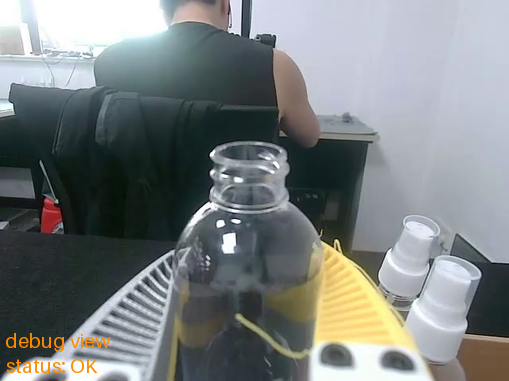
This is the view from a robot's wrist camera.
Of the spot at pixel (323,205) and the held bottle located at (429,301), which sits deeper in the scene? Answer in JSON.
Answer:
{"estimate": "spot at pixel (323,205)"}
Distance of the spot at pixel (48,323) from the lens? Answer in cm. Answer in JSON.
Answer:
{"estimate_cm": 31.1}
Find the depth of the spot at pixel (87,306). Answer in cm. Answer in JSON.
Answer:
{"estimate_cm": 33.4}
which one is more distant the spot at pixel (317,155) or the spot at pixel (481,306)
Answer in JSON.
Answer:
{"estimate": "spot at pixel (317,155)"}
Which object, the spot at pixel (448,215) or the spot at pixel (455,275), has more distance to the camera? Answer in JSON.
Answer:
{"estimate": "spot at pixel (448,215)"}
